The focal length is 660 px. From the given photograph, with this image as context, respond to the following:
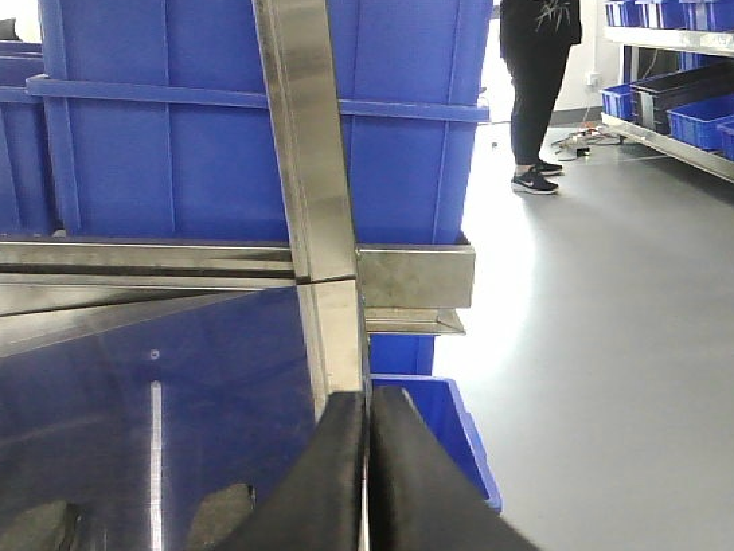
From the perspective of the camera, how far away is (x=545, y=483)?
163.6 centimetres

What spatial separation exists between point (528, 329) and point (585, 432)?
58.8cm

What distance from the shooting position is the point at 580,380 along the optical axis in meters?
2.026

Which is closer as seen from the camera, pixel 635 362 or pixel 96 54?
pixel 96 54

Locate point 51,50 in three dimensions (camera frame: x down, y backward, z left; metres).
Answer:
(-0.224, -0.661, 0.312)

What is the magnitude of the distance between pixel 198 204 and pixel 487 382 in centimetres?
148.6

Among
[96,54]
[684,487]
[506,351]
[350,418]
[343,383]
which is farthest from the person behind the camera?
[506,351]

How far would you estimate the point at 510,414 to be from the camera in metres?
1.900

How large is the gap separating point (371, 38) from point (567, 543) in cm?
121.7

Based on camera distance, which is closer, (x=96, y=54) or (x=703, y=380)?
(x=96, y=54)

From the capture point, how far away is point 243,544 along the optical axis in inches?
2.77

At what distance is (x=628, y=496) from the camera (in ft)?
5.195

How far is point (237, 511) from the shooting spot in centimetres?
33.4

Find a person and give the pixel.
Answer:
(538, 67)

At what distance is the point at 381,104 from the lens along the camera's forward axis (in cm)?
70.2

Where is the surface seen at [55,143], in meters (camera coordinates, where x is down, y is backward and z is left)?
(-0.139, -0.698, 0.326)

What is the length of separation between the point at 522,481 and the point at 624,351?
0.737m

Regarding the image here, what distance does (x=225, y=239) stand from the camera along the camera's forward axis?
743mm
